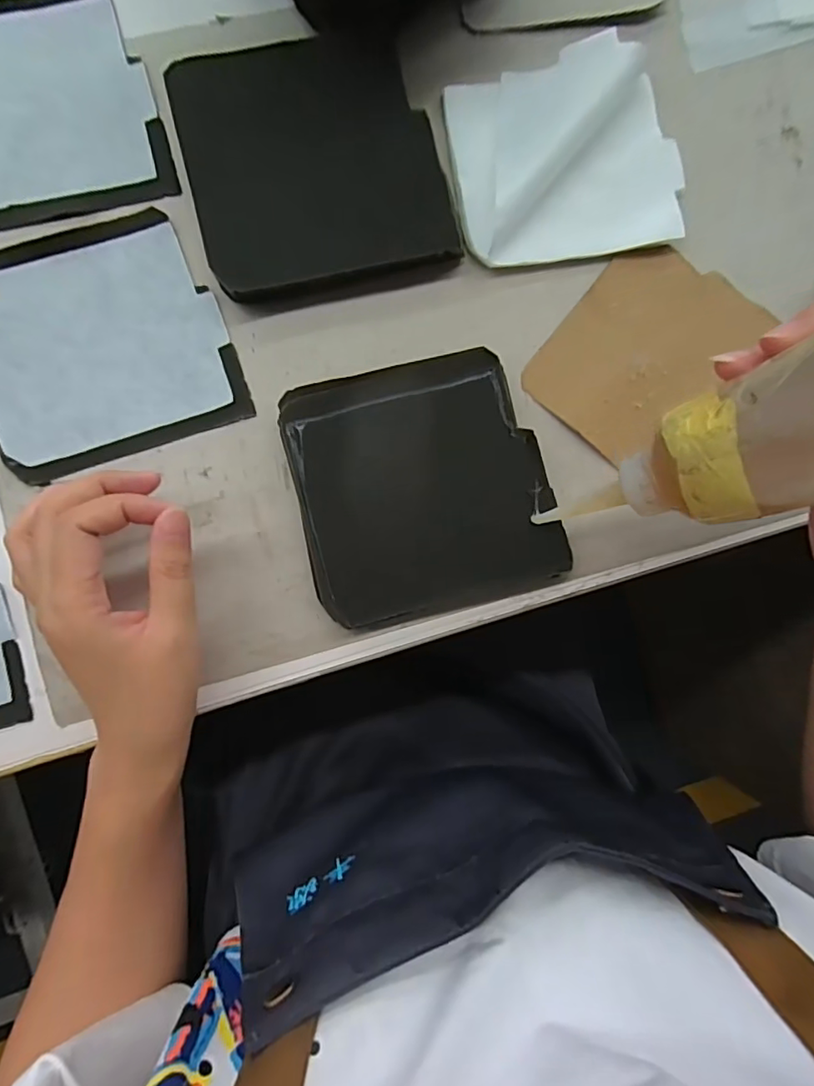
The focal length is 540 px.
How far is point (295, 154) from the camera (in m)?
0.292
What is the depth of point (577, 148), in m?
0.295
